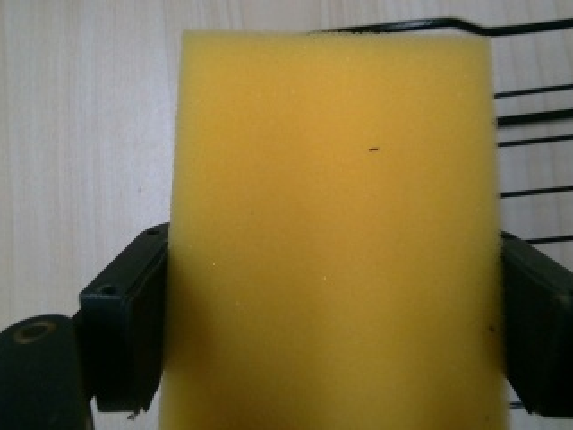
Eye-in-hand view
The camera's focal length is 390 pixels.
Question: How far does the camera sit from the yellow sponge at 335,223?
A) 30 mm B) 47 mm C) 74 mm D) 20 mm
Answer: C

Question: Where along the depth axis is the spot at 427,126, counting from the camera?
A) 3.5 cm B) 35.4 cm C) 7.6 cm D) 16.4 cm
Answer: C

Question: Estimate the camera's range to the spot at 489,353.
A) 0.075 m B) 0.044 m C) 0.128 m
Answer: A

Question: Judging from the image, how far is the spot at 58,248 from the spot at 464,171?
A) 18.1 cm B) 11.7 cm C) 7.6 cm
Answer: A

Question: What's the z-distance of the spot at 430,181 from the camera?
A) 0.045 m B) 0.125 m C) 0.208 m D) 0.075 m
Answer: D

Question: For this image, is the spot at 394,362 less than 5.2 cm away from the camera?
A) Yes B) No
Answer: B

